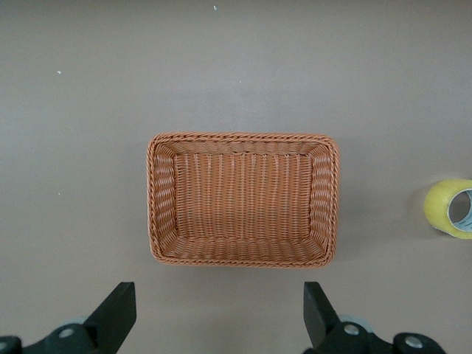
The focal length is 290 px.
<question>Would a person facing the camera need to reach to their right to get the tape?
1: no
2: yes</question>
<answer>1</answer>
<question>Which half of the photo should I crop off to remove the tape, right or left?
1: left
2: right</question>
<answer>2</answer>
